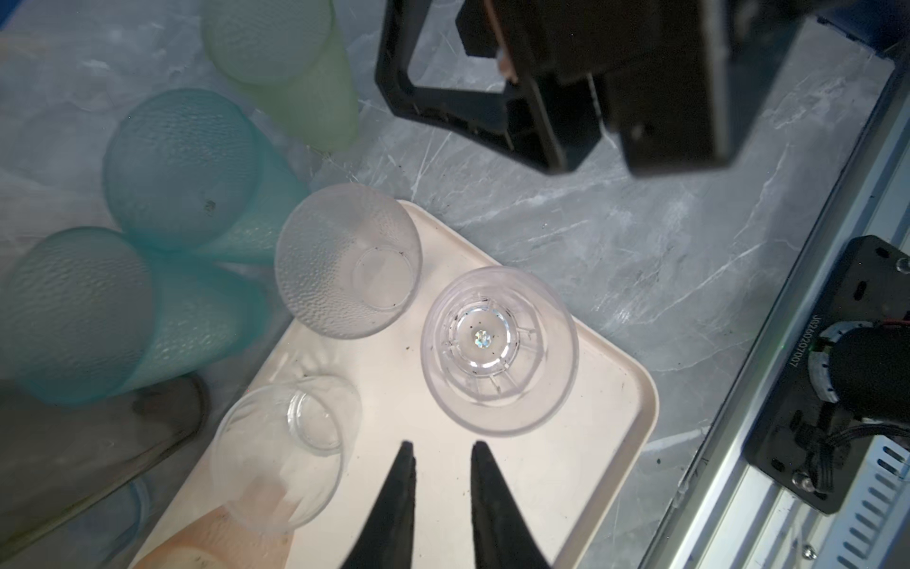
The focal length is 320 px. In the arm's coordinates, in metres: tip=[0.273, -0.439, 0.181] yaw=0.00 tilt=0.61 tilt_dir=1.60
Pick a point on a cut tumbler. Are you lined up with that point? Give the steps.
Cut tumbler: pixel (496, 350)
Going straight down, the gripper lands at: (443, 403)
Gap right in the picture ≈ 0.042 m
Gap up in the picture ≈ 0.020 m
Picture right, in the arm's axes = (cos(yaw), sin(yaw)) = (cos(0.00), sin(0.00)) = (1.000, 0.000)
Picture up, in the arm's axes = (-sin(yaw), cos(yaw)) = (0.000, 1.000)
Move = gap right * picture right + gap up * picture up = 0.042 * (1.000, 0.000) + 0.020 * (0.000, 1.000) = (0.042, 0.020) m
New position = tip + move = (0.273, -0.439) + (0.042, 0.020) = (0.315, -0.419) m
Length of the move = sqrt(0.042^2 + 0.020^2) = 0.047 m
Lined up (within 0.02 m)? 0.047 >= 0.02, so no
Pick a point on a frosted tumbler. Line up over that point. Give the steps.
Frosted tumbler: pixel (345, 261)
Going straight down, the gripper lands at: (443, 403)
Gap right in the picture ≈ -0.051 m
Gap up in the picture ≈ 0.069 m
Picture right, in the arm's axes = (cos(yaw), sin(yaw)) = (cos(0.00), sin(0.00)) = (1.000, 0.000)
Picture up, in the arm's axes = (-sin(yaw), cos(yaw)) = (0.000, 1.000)
Move = gap right * picture right + gap up * picture up = -0.051 * (1.000, 0.000) + 0.069 * (0.000, 1.000) = (-0.051, 0.069) m
New position = tip + move = (0.273, -0.439) + (-0.051, 0.069) = (0.222, -0.370) m
Length of the move = sqrt((-0.051)^2 + 0.069^2) = 0.086 m
Lined up before moving (within 0.02 m)? 0.086 >= 0.02, so no
